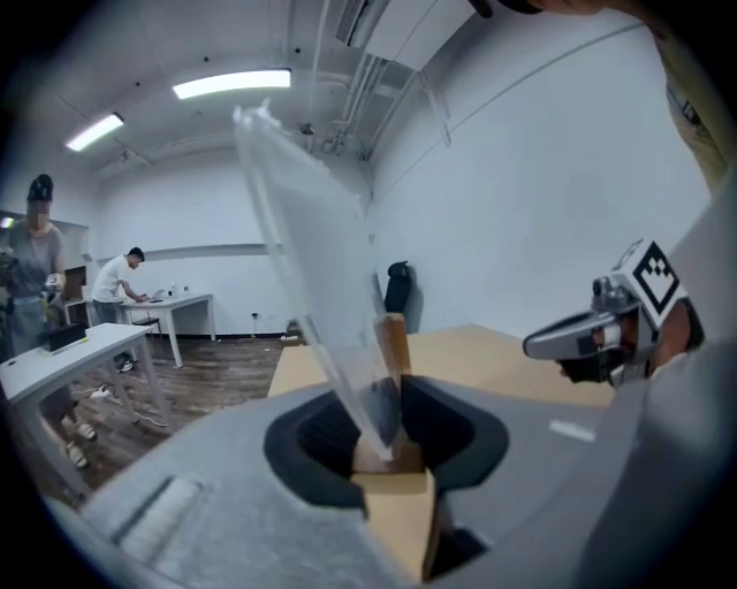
Q: Give me the range from the camera to pixel (501, 278). (in m) Return JSON.
A: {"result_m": 0.76}
Q: Give me the range from the camera to pixel (533, 342). (in m) Return JSON.
A: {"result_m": 0.14}
Q: Give me the range from the camera to pixel (367, 134). (in m) Return JSON.
A: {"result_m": 1.86}
Q: Give me the range from the camera to pixel (423, 274). (in m) Return JSON.
A: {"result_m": 1.39}
Q: Give me the range from the camera to pixel (419, 205). (in m) Return JSON.
A: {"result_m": 1.37}
